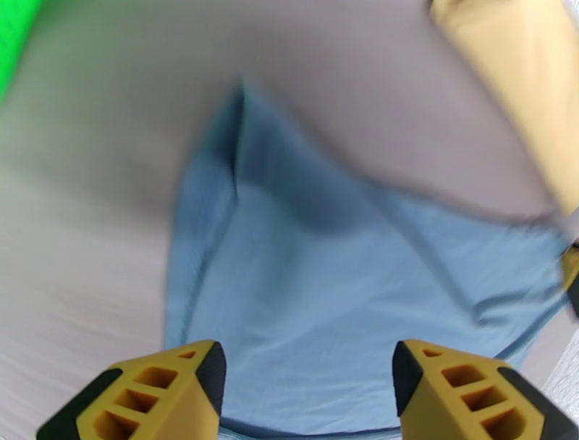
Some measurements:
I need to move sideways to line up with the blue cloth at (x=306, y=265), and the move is 0.2 cm right.
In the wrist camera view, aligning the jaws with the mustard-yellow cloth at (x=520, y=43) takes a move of 13.1 cm right and 12.1 cm up.
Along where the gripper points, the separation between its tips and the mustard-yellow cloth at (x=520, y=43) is 9.3 cm.
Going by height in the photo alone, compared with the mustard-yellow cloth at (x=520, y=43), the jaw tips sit lower.
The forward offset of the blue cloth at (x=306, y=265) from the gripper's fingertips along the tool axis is 6.0 cm.
